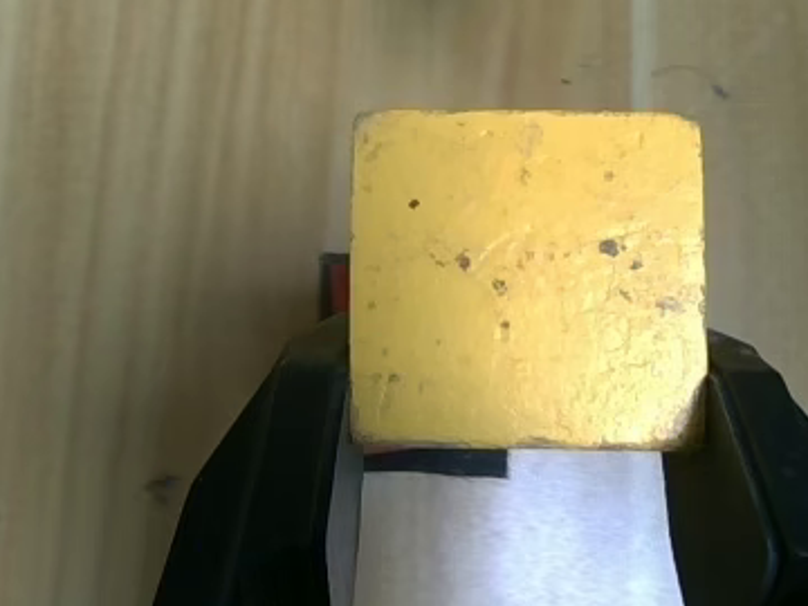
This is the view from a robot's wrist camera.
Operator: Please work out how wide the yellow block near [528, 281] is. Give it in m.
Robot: 0.042
